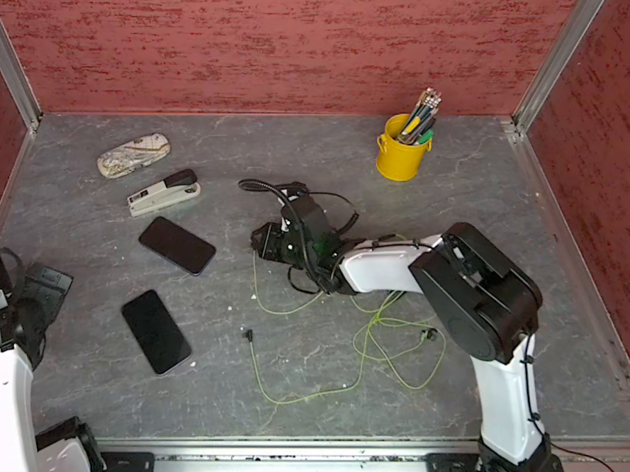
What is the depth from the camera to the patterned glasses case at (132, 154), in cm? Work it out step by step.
Edges: (97, 172), (167, 137)
Physical span ≈ 16.9 cm
Span in pixels = sqrt((167 - 97)^2 + (172 - 137)^2) = 78 px
Focal length ≈ 510 px
Depth = focal length * physical span / span in pixels = 510 * 16.9 / 78 = 110.5 cm
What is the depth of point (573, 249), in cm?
107.8
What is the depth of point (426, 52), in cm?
111.9
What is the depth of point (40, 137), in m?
1.208
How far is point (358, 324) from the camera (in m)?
0.917
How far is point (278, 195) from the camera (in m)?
0.762
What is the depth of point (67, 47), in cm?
112.1
